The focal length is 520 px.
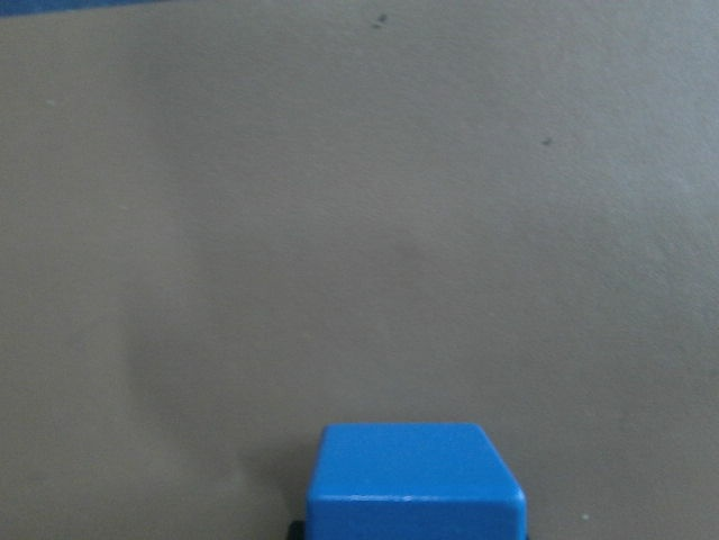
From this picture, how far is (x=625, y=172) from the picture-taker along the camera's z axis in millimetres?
174

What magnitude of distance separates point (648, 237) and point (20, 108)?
0.216 m

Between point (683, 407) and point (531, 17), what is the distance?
14.1cm

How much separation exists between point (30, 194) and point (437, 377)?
5.94 inches

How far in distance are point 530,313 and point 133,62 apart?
158 millimetres

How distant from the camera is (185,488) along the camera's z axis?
6.98 inches

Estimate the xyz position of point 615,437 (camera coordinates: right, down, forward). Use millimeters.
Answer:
(86, 57, 176)

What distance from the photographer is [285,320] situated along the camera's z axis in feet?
0.577

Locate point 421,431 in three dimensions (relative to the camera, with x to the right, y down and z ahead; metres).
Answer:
(0.018, 0.049, 0.158)

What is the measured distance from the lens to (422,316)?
176mm

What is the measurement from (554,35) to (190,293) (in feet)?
0.491

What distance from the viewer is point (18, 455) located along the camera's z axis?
17.8 centimetres

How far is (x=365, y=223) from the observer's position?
6.89 inches

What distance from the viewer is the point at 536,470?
0.176 m

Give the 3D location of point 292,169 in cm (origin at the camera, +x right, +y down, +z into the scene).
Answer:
(-2.3, -3.3, 17.5)

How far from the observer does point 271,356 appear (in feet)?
0.578

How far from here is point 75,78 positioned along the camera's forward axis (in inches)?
6.85

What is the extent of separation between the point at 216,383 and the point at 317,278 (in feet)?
0.162
